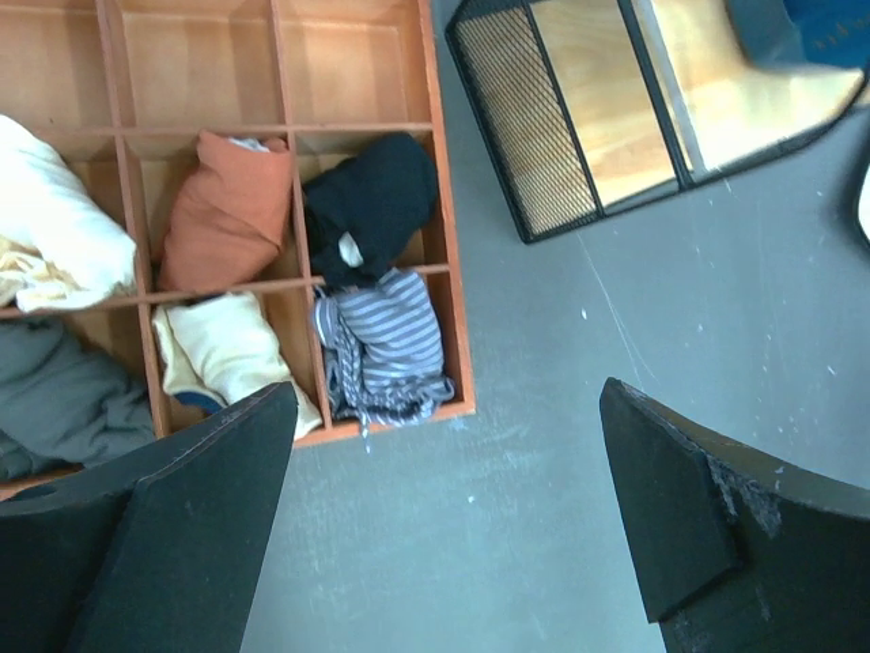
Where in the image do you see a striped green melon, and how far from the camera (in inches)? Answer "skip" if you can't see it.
skip

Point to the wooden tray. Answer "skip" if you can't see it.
[454, 272]

